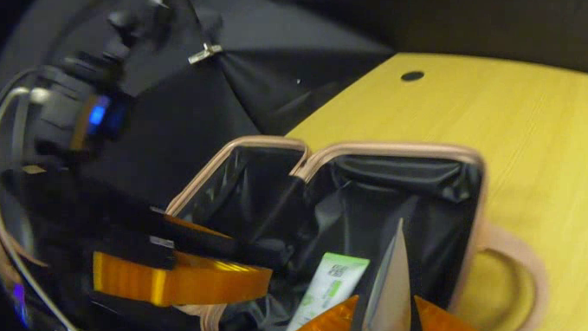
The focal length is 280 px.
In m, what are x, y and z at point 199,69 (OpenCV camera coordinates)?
(-0.294, -0.306, 0.741)

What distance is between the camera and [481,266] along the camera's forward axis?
23.0cm

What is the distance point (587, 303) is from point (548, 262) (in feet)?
0.245

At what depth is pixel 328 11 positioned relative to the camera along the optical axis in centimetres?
66.9

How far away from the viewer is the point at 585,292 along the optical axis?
12.9cm

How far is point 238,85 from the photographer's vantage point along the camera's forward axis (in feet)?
2.589

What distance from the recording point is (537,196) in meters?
0.236

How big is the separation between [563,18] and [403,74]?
40.2 cm

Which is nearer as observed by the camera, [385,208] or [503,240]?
[503,240]

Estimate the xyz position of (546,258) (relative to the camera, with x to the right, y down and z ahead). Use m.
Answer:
(0.253, 0.114, 0.185)

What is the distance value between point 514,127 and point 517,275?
266 millimetres

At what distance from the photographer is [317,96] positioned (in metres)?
0.803

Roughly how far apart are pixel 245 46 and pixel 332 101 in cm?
32.0

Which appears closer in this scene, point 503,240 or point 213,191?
point 503,240

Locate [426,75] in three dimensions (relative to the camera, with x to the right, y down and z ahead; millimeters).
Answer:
(285, -237, 547)

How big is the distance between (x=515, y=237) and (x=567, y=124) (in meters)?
0.255

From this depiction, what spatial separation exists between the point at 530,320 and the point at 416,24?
684 millimetres

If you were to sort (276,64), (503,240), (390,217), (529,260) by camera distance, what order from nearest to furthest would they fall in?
(529,260) < (503,240) < (390,217) < (276,64)

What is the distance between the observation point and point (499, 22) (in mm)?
375

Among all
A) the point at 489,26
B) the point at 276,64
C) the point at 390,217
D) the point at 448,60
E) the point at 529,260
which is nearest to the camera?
the point at 529,260

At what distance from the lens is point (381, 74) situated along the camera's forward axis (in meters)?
0.651

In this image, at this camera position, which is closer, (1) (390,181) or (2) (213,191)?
(1) (390,181)

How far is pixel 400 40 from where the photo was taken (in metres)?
0.622
